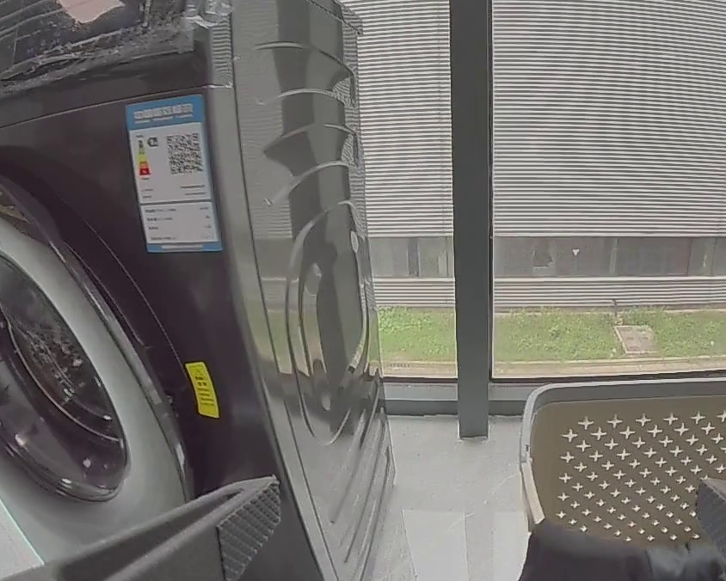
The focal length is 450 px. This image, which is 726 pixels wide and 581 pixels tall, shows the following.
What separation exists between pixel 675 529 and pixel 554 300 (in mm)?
541

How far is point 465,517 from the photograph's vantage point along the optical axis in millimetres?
750

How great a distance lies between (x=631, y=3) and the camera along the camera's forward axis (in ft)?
2.133

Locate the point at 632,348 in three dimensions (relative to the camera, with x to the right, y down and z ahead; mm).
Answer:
(633, 149, 935)

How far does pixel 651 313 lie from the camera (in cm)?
89.0

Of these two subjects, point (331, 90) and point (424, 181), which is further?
point (424, 181)

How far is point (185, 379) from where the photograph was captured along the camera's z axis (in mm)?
376

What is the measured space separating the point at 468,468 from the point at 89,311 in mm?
764

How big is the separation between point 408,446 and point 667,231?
2.428ft

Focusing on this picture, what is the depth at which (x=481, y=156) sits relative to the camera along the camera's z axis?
719 millimetres

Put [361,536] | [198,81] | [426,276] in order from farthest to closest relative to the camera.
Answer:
[426,276] > [361,536] > [198,81]

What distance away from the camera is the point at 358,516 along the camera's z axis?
59.6 cm

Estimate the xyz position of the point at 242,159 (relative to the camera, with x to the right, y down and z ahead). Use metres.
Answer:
(-0.090, -0.094, 0.324)

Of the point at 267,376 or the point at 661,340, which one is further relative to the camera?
the point at 661,340

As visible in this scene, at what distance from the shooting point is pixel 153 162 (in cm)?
30.9

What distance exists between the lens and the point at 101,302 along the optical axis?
1.015ft

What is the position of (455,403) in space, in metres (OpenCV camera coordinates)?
(0.208, 0.266, 1.018)

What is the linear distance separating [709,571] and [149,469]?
1.591 ft

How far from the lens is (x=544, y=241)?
2.936ft

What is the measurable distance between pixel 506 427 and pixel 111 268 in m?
0.873

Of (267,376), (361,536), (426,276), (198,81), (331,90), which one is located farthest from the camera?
(426,276)

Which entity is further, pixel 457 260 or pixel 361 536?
pixel 457 260

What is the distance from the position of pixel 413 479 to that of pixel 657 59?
0.976 meters
